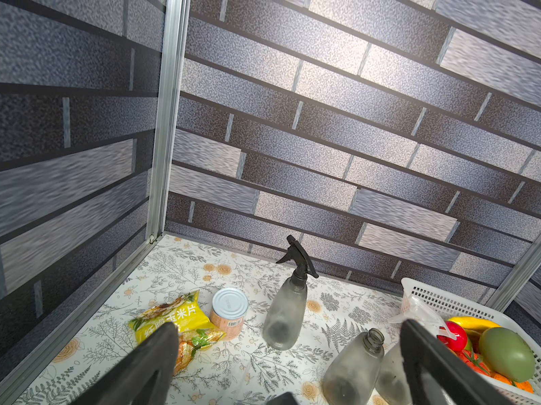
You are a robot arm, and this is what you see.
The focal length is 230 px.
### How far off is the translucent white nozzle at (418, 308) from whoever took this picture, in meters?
0.393 m

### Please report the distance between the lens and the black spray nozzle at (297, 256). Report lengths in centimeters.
44.3 cm

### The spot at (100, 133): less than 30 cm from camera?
no

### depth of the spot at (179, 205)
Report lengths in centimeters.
72.4 cm

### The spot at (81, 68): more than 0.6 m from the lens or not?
no

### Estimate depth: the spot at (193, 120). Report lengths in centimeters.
62.9 cm

